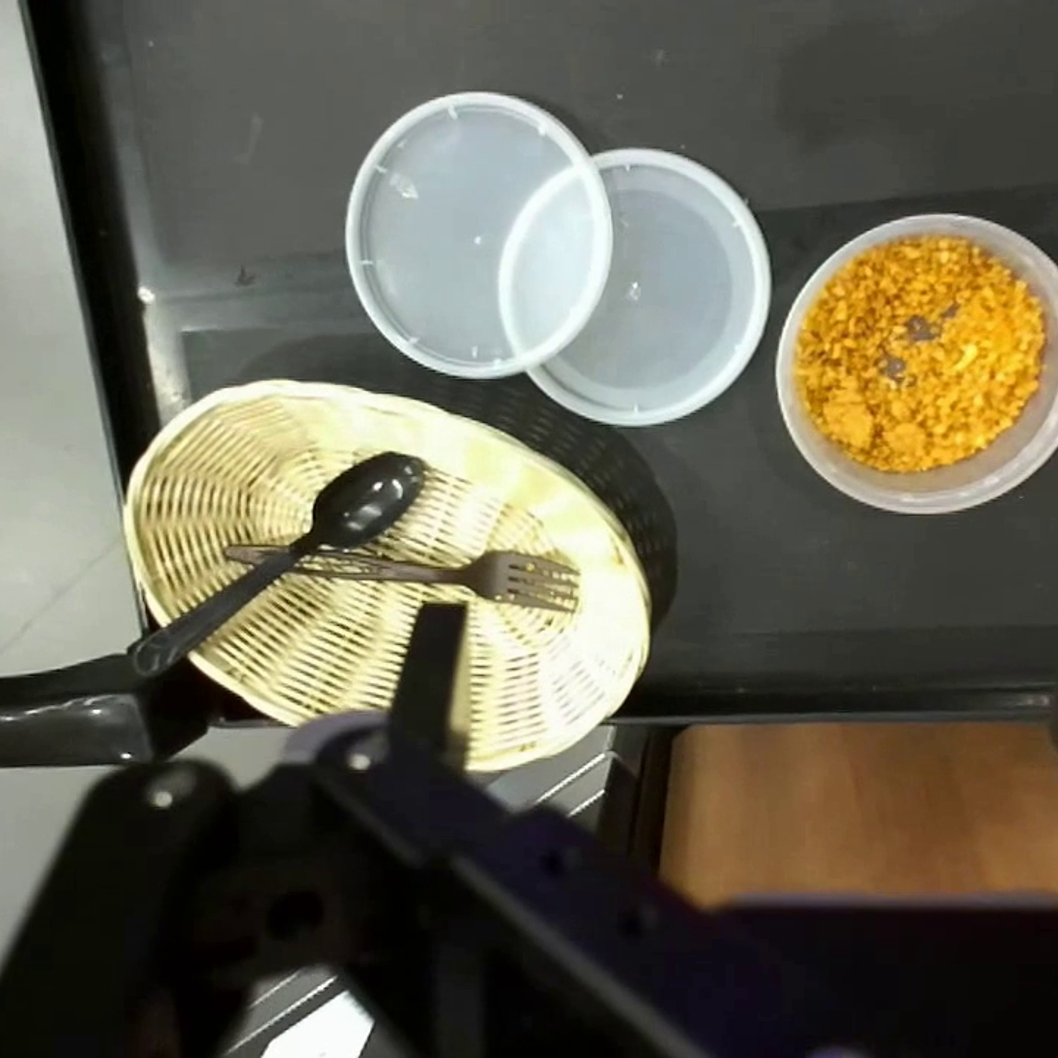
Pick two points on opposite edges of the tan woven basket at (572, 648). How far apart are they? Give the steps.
Physical size ≈ 24.2 cm
Edges: (124, 507), (649, 635)
Size in the image = √((649 - 124)² + (635 - 507)²) = 540 px
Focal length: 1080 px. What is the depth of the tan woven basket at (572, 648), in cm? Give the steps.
Depth = focal length × physical size / size in the image = 1080 × 24.2 / 540 = 48.4 cm
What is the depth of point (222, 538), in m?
0.521
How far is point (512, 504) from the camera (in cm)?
50.3
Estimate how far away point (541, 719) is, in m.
0.499
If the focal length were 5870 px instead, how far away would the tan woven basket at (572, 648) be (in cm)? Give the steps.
Depth = focal length × physical size / size in the image = 5870 × 24.2 / 540 = 263.1 cm
